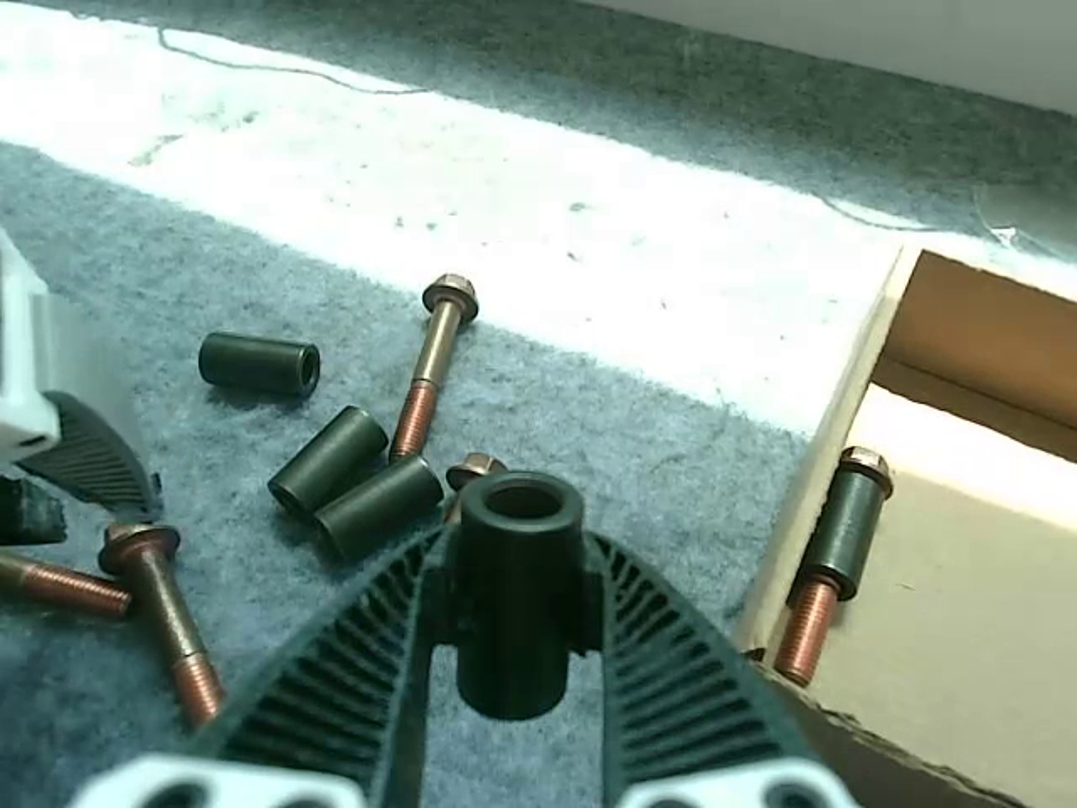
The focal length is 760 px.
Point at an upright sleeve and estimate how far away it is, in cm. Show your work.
Pixel: (519, 606)
Edge pixels: (516, 472), (516, 719)
Size in pixels = 719 − 472 = 247 px
Actual size ≈ 3.9 cm
Distance from the camera = focal length × actual size / size in pixels = 760 × 3.9 / 247 = 12.0 cm
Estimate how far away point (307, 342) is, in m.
0.272
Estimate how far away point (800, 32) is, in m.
0.411
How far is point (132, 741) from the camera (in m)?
0.190
